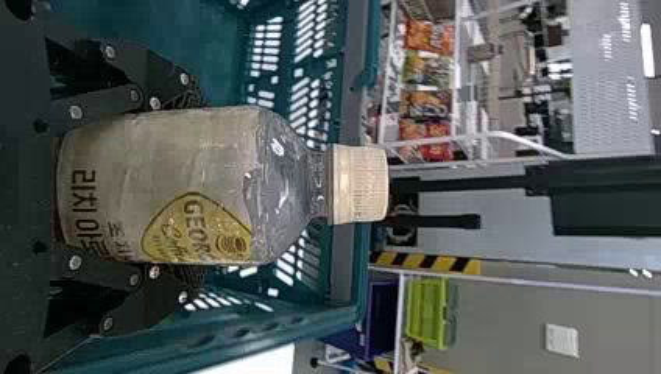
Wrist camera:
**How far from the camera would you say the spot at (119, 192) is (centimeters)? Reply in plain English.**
Relative to the camera, the spot at (119, 192) sits at a depth of 12.5 cm.

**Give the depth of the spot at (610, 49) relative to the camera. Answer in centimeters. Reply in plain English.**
The range from the camera to the spot at (610, 49) is 114.9 cm.

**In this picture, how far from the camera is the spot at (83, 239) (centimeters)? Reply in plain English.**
In camera coordinates, the spot at (83, 239) has a depth of 13.1 cm.

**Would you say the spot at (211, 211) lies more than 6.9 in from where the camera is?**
No.

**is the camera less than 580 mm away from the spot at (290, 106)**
Yes.

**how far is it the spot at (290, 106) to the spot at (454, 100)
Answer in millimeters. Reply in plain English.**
Going straight from the spot at (290, 106) to the spot at (454, 100) covers 884 mm.

